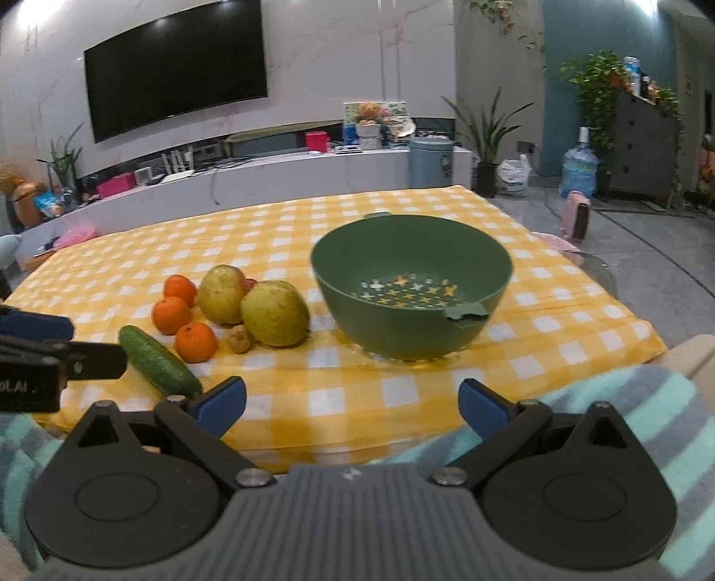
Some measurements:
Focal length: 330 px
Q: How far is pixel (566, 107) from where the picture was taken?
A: 1.90 metres.
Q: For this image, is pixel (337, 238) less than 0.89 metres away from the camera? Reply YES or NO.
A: YES.
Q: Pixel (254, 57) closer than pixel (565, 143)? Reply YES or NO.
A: YES.
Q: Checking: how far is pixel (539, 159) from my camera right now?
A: 2.16 metres.
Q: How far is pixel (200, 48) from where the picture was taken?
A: 1.39 metres.
